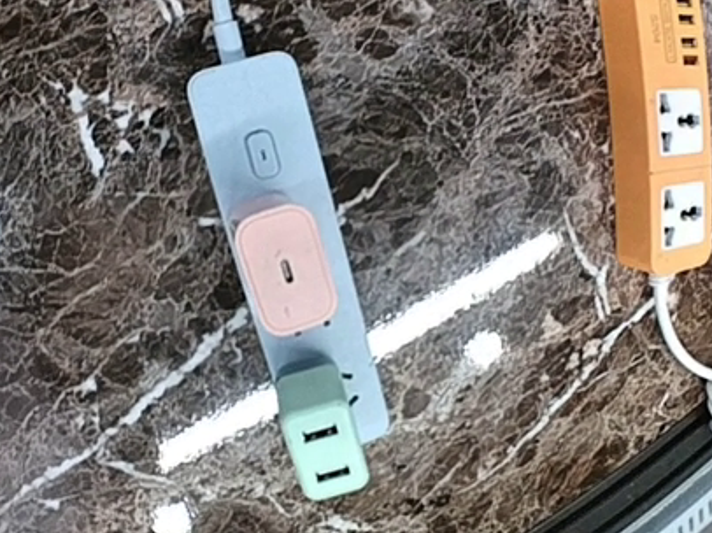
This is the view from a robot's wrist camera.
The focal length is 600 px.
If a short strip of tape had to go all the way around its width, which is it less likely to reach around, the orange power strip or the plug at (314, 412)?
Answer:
The orange power strip
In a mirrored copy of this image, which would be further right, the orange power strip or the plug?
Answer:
The plug
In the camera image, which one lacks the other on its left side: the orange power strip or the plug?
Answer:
The plug
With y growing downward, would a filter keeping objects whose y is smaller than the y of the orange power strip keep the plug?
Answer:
No
